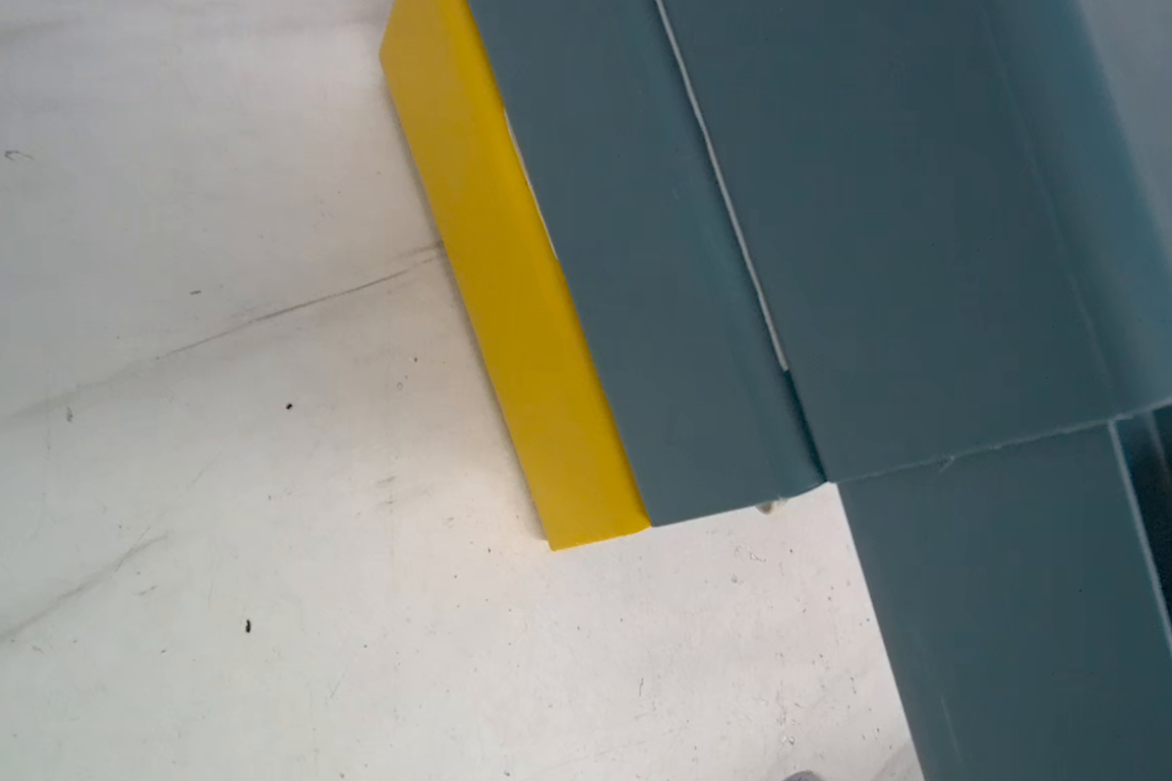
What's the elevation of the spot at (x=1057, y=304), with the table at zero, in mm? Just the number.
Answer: 210
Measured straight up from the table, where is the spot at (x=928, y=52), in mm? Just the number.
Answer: 203
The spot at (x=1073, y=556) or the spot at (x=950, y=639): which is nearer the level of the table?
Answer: spot at (x=950, y=639)
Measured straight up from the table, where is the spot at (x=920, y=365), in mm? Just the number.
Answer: 183
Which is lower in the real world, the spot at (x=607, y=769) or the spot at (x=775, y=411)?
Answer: spot at (x=607, y=769)
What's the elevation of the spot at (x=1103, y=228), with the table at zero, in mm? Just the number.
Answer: 218
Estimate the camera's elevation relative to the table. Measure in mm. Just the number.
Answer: 257
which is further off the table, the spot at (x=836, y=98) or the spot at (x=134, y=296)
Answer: spot at (x=836, y=98)
